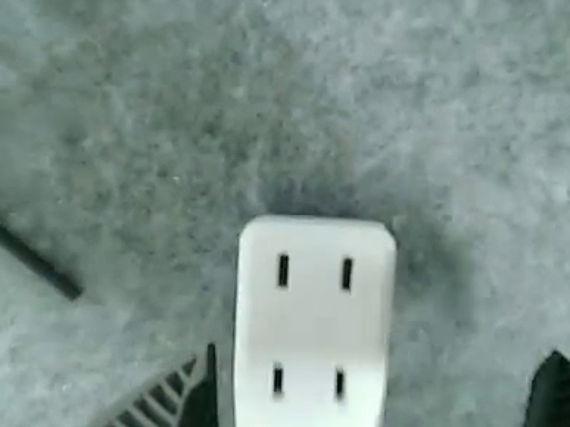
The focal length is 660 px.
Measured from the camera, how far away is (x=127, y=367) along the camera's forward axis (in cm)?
15.6

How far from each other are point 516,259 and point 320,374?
0.161ft

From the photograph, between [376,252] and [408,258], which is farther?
[408,258]

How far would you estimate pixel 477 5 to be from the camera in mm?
129

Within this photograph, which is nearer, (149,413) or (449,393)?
(149,413)

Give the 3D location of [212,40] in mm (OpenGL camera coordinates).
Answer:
(-15, 35, -136)

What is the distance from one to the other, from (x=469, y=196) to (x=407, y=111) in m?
0.022

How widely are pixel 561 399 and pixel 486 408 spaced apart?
4.7cm

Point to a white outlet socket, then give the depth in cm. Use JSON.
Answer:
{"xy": [312, 340], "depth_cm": 12.5}

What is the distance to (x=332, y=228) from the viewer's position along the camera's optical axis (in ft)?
0.406

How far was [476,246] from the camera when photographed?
140mm

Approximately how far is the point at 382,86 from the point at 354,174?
1.9 centimetres

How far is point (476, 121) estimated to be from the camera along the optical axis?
0.134 metres

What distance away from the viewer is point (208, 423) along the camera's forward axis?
111mm

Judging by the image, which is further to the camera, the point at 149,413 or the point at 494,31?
the point at 494,31

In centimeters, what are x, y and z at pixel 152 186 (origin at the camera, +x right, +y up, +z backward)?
(-2.9, 0.6, -14.5)

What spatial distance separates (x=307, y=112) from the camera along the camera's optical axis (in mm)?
138

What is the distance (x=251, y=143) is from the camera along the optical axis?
140 millimetres
